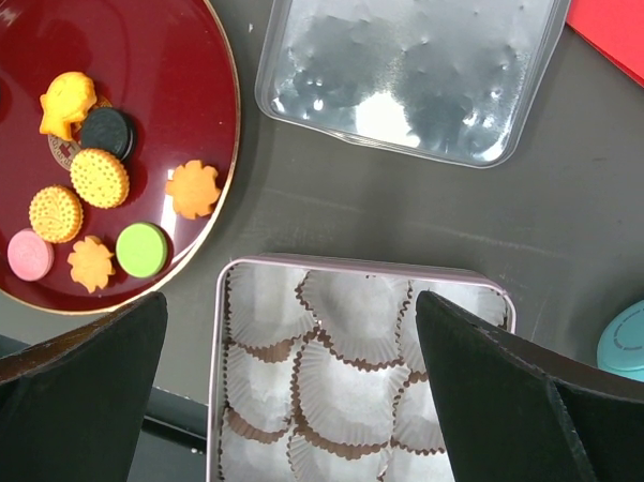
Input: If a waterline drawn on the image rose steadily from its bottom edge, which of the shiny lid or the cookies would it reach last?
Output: the shiny lid
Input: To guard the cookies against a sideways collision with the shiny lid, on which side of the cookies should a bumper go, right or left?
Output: right
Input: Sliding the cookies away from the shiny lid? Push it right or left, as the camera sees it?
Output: left
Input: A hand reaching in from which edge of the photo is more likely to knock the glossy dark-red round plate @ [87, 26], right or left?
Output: left
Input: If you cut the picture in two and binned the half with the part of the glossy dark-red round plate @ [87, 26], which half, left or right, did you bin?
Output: left
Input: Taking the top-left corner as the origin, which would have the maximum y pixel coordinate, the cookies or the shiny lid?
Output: the cookies
